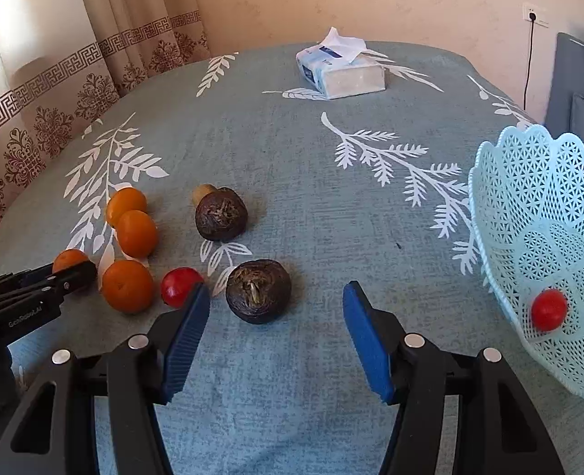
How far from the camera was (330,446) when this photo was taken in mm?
107

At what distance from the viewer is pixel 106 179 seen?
11.75 inches

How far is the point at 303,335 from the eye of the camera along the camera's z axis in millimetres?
153

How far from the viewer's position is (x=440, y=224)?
18.8cm

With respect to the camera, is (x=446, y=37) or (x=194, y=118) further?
(x=446, y=37)

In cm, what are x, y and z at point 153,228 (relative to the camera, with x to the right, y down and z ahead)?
(-11.0, -0.6, 20.4)

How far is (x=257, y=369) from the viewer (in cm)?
14.1

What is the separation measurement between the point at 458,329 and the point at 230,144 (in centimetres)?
28.1

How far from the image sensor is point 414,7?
0.739 metres

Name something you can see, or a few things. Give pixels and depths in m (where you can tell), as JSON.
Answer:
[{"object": "light blue lattice basket", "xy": [504, 210], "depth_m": 0.165}, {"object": "table", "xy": [277, 147], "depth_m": 0.278}, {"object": "dark brown fruit", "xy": [258, 291], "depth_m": 0.153}, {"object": "red fruit", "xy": [549, 309]}, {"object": "tissue pack", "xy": [340, 70], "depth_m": 0.306}]

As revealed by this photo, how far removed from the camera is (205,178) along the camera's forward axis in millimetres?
264

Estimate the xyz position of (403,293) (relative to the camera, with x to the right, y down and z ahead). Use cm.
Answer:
(6.8, 3.5, 16.0)

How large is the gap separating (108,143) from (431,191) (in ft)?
1.464

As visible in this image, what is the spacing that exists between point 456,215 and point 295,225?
0.421ft

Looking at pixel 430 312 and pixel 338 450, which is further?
pixel 430 312

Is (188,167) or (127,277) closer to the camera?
(127,277)

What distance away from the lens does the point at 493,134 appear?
245 mm

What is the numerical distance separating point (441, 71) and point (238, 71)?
36.9cm
